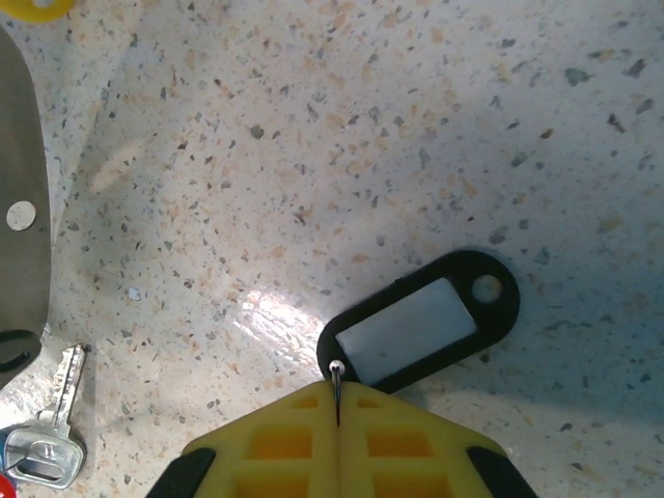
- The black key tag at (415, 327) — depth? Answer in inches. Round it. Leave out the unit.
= 4
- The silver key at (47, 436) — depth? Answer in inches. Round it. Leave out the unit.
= 6
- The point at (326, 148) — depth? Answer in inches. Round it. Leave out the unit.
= 4
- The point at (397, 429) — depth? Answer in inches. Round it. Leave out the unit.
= 3
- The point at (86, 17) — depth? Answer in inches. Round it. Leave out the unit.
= 5
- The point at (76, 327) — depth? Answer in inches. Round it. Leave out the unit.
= 5
